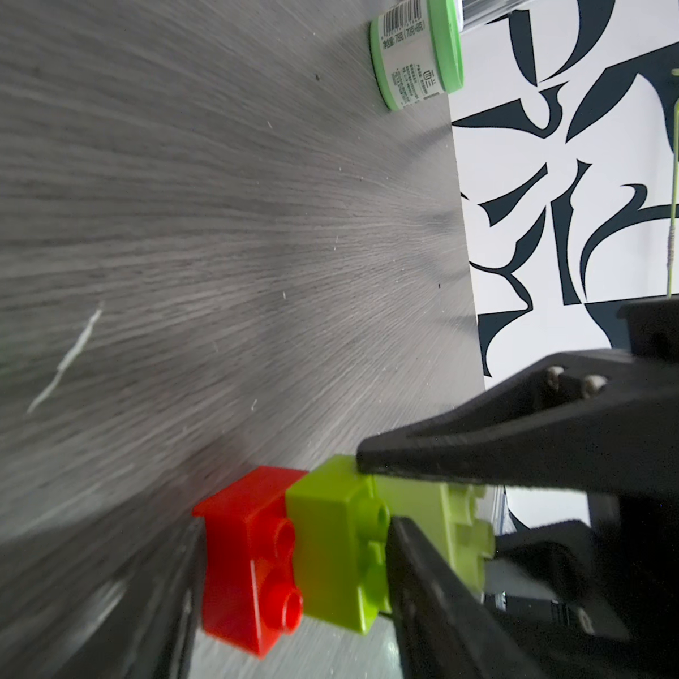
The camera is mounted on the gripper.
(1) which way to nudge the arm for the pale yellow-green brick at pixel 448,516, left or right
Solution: right
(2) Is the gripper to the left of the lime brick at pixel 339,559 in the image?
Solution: Yep.
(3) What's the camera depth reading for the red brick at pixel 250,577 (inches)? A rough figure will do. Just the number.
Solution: 3
